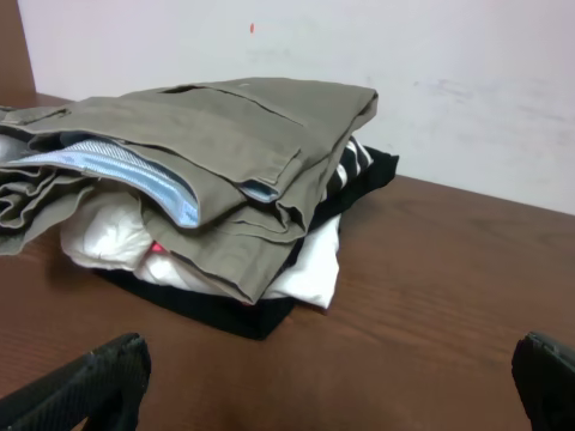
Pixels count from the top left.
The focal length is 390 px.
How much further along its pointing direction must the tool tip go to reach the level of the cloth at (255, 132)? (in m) 0.198
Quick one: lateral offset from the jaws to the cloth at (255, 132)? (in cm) left by 5.5
